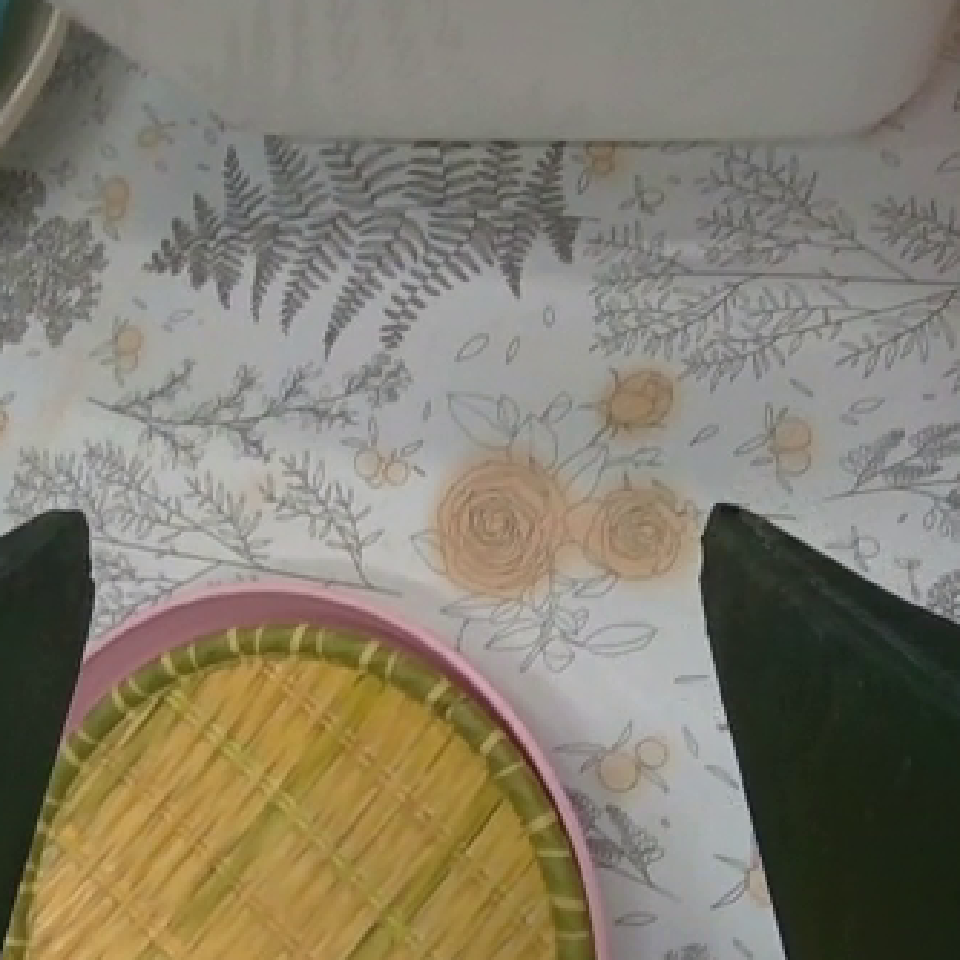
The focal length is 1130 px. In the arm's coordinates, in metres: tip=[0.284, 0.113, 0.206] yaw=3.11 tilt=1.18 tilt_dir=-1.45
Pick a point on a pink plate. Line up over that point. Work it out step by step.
Pink plate: pixel (148, 636)
Spot straight below the gripper: (632, 634)
Gap right in the picture ≈ -0.142 m
Gap up in the picture ≈ 0.000 m
Picture right, in the arm's axes = (cos(yaw), sin(yaw)) = (cos(3.11), sin(3.11)) = (-1.000, 0.032)
Picture up, in the arm's axes = (-sin(yaw), cos(yaw)) = (-0.032, -1.000)
Move = gap right × picture right + gap up × picture up = -0.142 × (-1.000, 0.032) + 0.000 × (-0.032, -1.000) = (0.142, -0.005) m
Goal = tip + move = (0.284, 0.113) + (0.142, -0.005) = (0.426, 0.108) m
Distance to move = √(0.142² + (-0.005)²) = 0.142 m
Lined up to begin with (within 0.02 m)? 0.142 ≥ 0.02, so no
